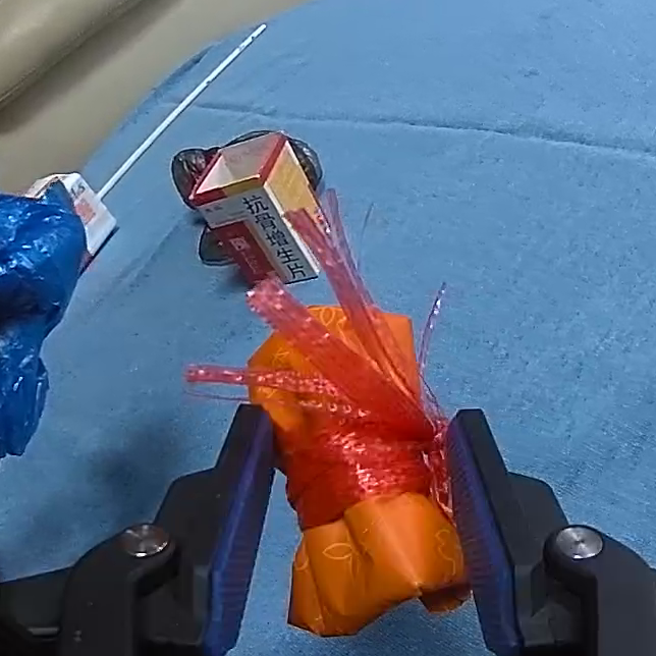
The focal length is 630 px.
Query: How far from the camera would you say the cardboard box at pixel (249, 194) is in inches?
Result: 13.8
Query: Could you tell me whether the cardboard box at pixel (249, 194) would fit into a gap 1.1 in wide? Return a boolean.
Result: false
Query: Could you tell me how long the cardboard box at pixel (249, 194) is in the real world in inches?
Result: 3.7
